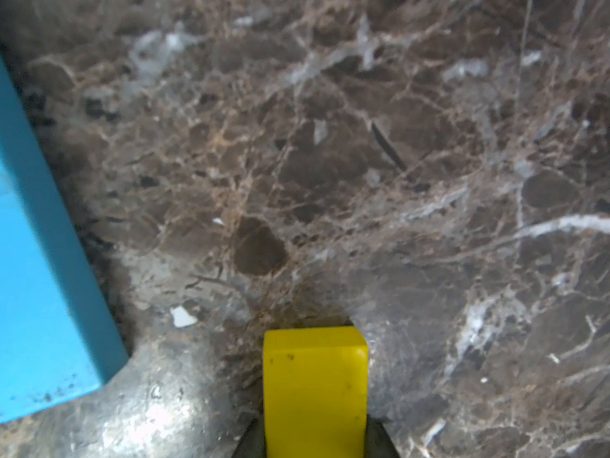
Right now, the short yellow block seen at <315, 382> is 2.5 centimetres from the gripper tips.
